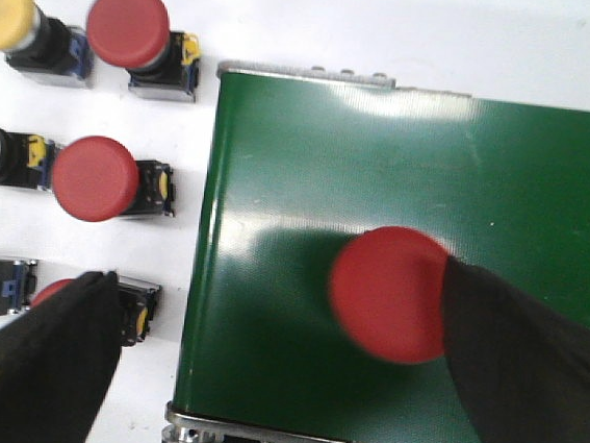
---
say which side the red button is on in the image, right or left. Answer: Left
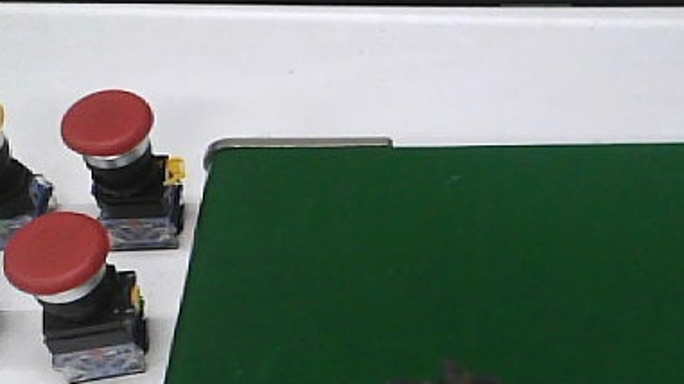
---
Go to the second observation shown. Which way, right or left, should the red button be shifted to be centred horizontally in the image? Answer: Right
